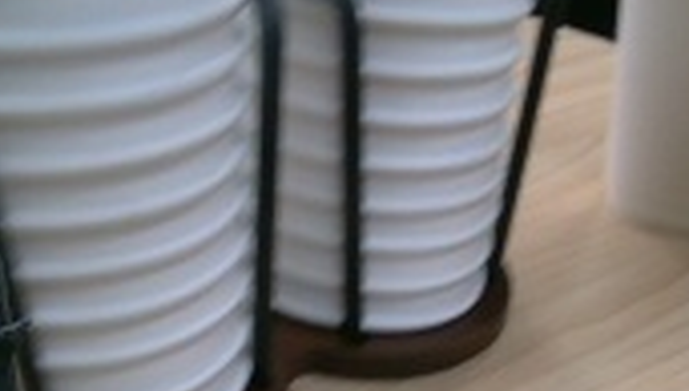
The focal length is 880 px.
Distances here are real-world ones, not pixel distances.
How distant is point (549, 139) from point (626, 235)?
0.10 metres

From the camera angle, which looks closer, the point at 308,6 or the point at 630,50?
the point at 308,6

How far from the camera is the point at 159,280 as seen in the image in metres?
0.20

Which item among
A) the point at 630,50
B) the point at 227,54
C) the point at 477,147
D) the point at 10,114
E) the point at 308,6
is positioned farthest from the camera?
the point at 630,50

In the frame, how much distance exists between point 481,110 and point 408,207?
0.115 ft

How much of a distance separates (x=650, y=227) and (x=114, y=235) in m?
0.26

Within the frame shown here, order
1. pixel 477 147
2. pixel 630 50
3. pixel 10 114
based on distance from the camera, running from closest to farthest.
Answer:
pixel 10 114, pixel 477 147, pixel 630 50

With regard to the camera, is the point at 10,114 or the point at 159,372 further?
the point at 159,372

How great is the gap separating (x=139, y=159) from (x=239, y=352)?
7.6cm

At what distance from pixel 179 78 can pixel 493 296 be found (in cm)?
15.8

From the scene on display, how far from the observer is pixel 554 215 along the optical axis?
38.9 centimetres

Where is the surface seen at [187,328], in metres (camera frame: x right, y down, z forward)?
(-0.039, 0.033, 0.216)

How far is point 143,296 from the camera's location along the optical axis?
8.04 inches

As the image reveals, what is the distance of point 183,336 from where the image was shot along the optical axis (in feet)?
0.71

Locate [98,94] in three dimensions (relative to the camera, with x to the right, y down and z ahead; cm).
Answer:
(-5.0, -2.0, 17.8)

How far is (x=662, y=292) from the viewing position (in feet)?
1.10

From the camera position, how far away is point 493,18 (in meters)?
0.25

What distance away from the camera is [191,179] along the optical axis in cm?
20.2

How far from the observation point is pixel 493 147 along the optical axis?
0.898ft

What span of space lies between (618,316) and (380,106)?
0.13 m

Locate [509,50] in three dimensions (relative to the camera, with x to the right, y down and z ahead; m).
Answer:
(0.048, -0.042, 0.262)

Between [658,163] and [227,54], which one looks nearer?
[227,54]

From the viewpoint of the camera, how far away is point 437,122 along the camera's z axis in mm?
252
